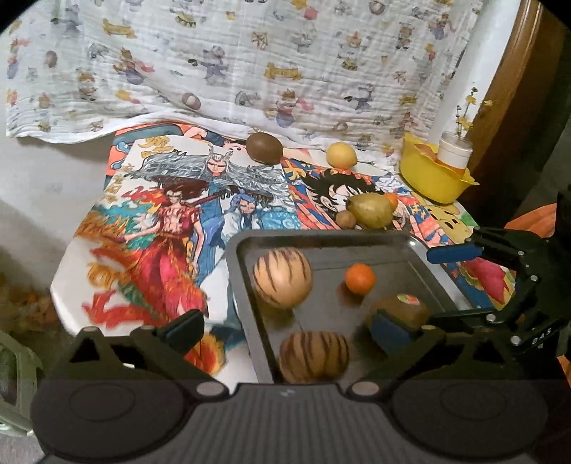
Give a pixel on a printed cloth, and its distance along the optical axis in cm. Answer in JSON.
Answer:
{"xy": [249, 64], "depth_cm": 37.5}

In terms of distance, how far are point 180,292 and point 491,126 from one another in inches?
29.90

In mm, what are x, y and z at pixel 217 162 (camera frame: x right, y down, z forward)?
(-113, -134, 393)

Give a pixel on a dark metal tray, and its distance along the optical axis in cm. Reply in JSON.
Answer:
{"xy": [332, 237], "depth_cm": 32.8}

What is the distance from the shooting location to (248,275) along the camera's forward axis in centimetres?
25.5

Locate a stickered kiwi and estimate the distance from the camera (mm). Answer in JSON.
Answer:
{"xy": [399, 308], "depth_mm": 222}

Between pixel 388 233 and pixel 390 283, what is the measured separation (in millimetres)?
90

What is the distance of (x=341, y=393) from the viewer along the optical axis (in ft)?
0.193

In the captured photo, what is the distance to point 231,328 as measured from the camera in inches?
8.42

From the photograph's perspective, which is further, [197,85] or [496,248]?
[197,85]

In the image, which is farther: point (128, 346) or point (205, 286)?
point (205, 286)

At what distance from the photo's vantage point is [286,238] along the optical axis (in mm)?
302

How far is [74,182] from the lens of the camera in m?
0.434

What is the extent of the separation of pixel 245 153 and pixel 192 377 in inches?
17.01

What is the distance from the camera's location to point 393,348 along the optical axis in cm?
10.9

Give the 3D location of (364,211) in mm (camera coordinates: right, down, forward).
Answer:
(106, -50, 357)

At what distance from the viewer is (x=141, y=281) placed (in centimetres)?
20.5

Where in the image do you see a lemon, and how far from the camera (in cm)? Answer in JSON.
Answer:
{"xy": [341, 154], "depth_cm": 49.0}

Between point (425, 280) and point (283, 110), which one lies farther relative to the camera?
point (283, 110)

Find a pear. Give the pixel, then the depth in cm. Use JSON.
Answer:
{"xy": [369, 210], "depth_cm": 35.5}

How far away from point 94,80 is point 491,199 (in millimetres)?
1067

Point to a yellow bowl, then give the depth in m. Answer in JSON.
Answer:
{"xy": [433, 171], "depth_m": 0.496}

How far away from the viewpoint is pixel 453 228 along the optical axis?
500 mm
